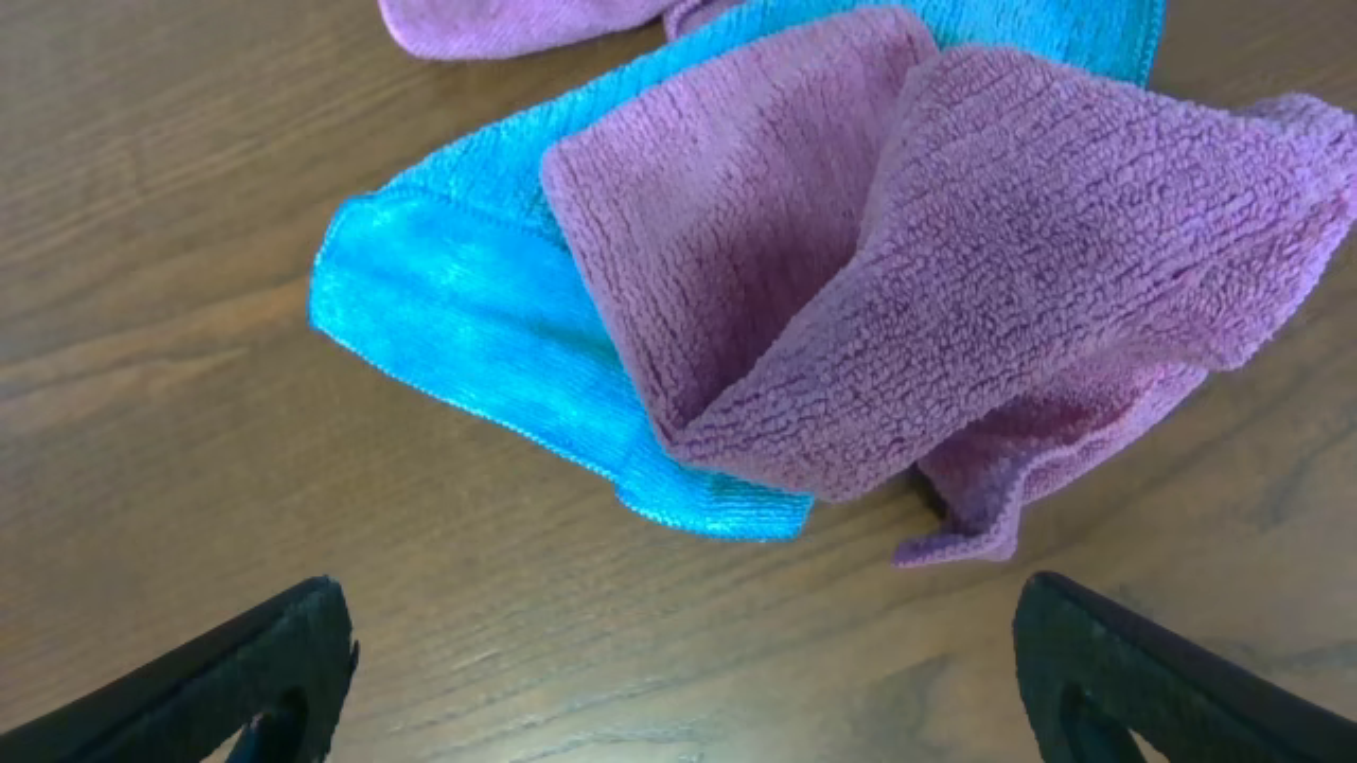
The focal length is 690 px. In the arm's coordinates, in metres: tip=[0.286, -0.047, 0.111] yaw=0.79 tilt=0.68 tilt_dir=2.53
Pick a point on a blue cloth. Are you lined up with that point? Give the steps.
Blue cloth: at (450, 295)
Going straight down, the gripper lands at: (727, 586)
Offset right in the image ~ -0.095 m
Offset up in the image ~ 0.097 m
Image right, in the arm's axes = (cos(yaw), sin(yaw)) = (cos(0.79), sin(0.79)) = (0.704, 0.710)
Image up, in the arm's axes = (-sin(yaw), cos(yaw)) = (-0.710, 0.704)
Move = offset right * image right + offset up * image up = -0.095 * (0.704, 0.710) + 0.097 * (-0.710, 0.704) = (-0.136, 0.001) m
Goal = tip + move = (0.286, -0.047) + (-0.136, 0.001) = (0.150, -0.046) m
Distance to move = sqrt((-0.136)**2 + 0.001**2) = 0.136 m
Lined up (within 0.02 m)? 0.136 >= 0.02, so no
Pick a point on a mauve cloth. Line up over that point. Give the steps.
Mauve cloth: at (936, 276)
Going straight down, the gripper lands at: (727, 586)
Offset right in the image ~ 0.049 m
Offset up in the image ~ 0.066 m
Image right, in the arm's axes = (cos(yaw), sin(yaw)) = (cos(0.79), sin(0.79)) = (0.704, 0.710)
Image up, in the arm's axes = (-sin(yaw), cos(yaw)) = (-0.710, 0.704)
Move = offset right * image right + offset up * image up = 0.049 * (0.704, 0.710) + 0.066 * (-0.710, 0.704) = (-0.012, 0.081) m
Goal = tip + move = (0.286, -0.047) + (-0.012, 0.081) = (0.274, 0.034) m
Distance to move = sqrt((-0.012)**2 + 0.081**2) = 0.082 m
Lined up to begin with (within 0.02 m)? 0.082 >= 0.02, so no
